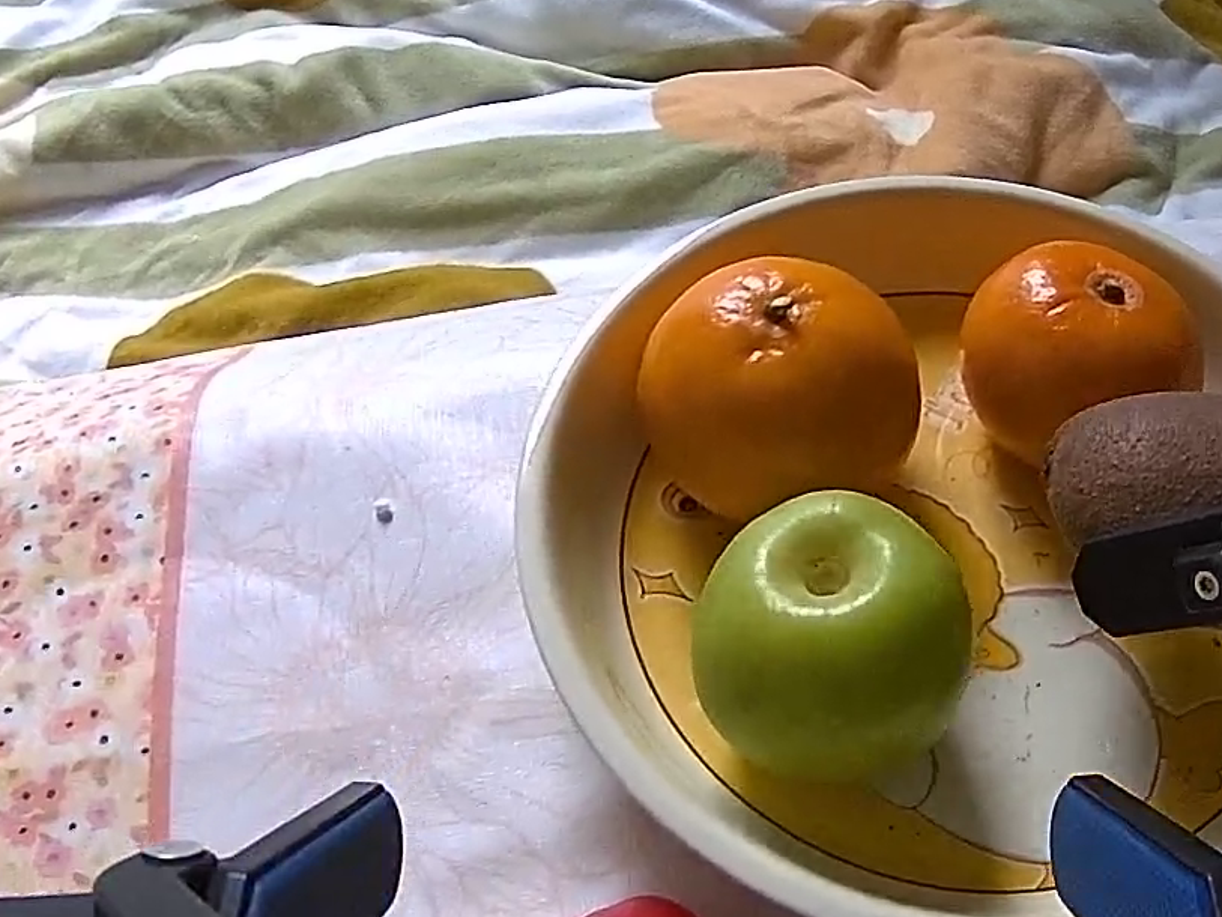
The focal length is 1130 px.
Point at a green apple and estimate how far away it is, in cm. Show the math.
Position in the image: (830, 621)
Endpoints: (831, 490), (831, 780)
Span in pixels = 780 − 490 = 290 px
True span ≈ 5.3 cm
Depth = focal length × true span / span in pixels = 1130 × 5.3 / 290 = 20.7 cm
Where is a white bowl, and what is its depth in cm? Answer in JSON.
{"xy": [938, 865], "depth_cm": 21.7}
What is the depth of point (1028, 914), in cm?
19.3
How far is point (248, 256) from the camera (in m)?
0.603
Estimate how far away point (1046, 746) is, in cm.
23.1
